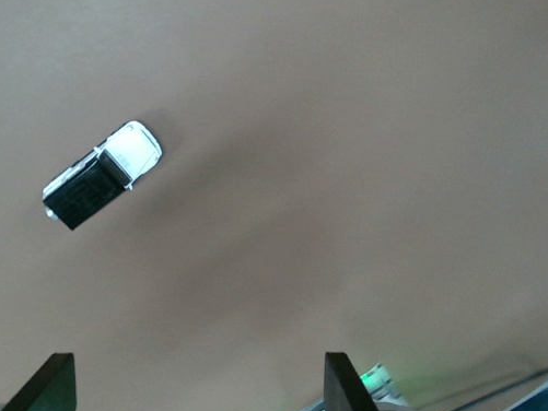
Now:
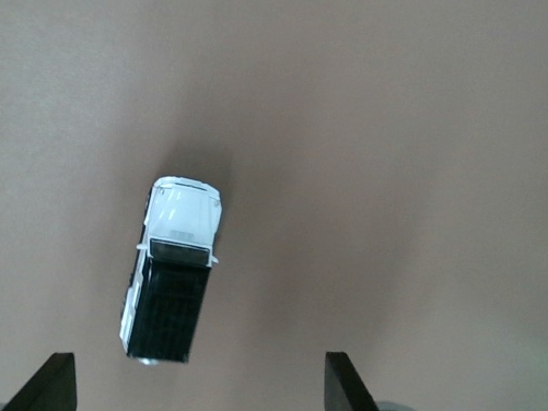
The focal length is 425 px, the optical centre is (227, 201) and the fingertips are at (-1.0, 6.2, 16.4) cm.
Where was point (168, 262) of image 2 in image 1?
[105, 168]
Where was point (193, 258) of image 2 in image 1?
[119, 177]
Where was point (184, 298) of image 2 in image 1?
[98, 194]
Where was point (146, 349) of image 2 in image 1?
[56, 205]
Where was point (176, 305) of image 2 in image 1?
[91, 194]
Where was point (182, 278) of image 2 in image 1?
[106, 182]
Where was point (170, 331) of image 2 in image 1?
[76, 206]
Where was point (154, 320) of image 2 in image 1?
[73, 193]
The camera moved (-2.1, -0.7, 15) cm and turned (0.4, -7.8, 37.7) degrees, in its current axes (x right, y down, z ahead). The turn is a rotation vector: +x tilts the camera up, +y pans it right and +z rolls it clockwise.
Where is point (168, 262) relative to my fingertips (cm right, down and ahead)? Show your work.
In image 1: (105, 168)
Lens distortion: small
With the camera's turn undone = (105, 168) rotated by (-0.4, 7.8, -37.7) degrees = (168, 233)
Disparity in y = 233 - 262 = -29 px
Pixels from centre = 233 - 201 = 32 px
Depth = (focal length * move down - pixels from centre * move ahead) / disparity = (425 * (-0.7) - 32 * 15) / (-29) = (-297.5 - 480) / (-29) = -777.5 / (-29) = 26.8 cm
Right of the camera = (x - centre x) * depth / focal length = (168 - 227) * 26.8 / 425 = -3.7 cm
Down from the camera = (y - centre y) * depth / focal length = (262 - 201) * 26.8 / 425 = 3.8 cm
From the fingertips = (right, down, depth) - fingertips = (-3.7, 3.8, 26.8) - (-1.0, 6.2, 16.4) = (-2.7, -2.4, 10.4) cm
Would closing now pinch that exact spot? no
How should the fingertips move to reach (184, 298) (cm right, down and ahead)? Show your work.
In image 1: (98, 194)
Lens distortion: small
With the camera's turn undone = (98, 194) rotated by (-0.4, 7.8, -37.7) degrees = (178, 257)
Disparity in y = 257 - 298 = -41 px
Pixels from centre = 257 - 201 = 56 px
Depth = (focal length * move down - pixels from centre * move ahead) / disparity = (425 * (-0.7) - 56 * 15) / (-41) = (-297.5 - 840) / (-41) = -1137.5 / (-41) = 27.7 cm
Right of the camera = (x - centre x) * depth / focal length = (184 - 227) * 27.7 / 425 = -2.8 cm
Down from the camera = (y - centre y) * depth / focal length = (298 - 201) * 27.7 / 425 = 6.3 cm
From the fingertips = (right, down, depth) - fingertips = (-2.8, 6.3, 27.7) - (-1.0, 6.2, 16.4) = (-1.8, 0.1, 11.3) cm
Would closing now pinch that exact spot? no
